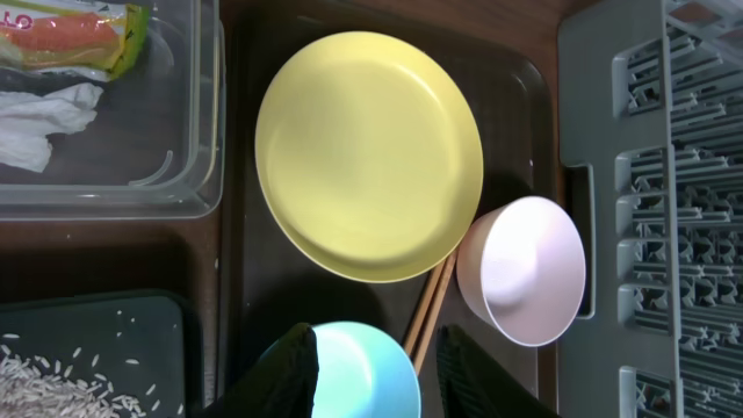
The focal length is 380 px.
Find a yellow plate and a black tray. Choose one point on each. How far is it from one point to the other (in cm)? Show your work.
Yellow plate: at (369, 151), depth ≈ 29.2 cm
Black tray: at (280, 292), depth ≈ 25.8 cm
Gap across the image ≈ 11.8 cm
Depth gap = 29.2 − 25.8 = 3.4 cm
Total distance = √(gap across the image² + depth gap²) = √(11.8² + 3.4²) = 12.3 cm
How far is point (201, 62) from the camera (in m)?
0.243
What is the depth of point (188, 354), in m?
0.230
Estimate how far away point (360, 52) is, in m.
0.279
